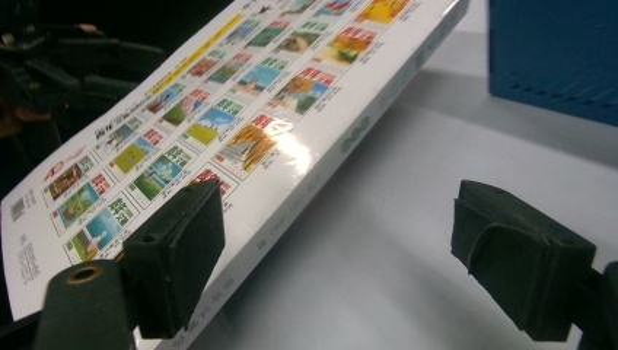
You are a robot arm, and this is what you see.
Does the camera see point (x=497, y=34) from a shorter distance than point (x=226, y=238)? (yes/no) no
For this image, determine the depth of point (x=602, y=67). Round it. About 13 cm from the camera.
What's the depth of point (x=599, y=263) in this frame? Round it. Looks like 11 cm.
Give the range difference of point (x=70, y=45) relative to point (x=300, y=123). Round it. Depth difference is 11 cm.
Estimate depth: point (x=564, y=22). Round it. Roughly 13 cm.
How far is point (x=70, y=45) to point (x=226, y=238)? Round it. ~26 cm
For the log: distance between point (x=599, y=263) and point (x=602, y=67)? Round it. Roughly 8 cm.
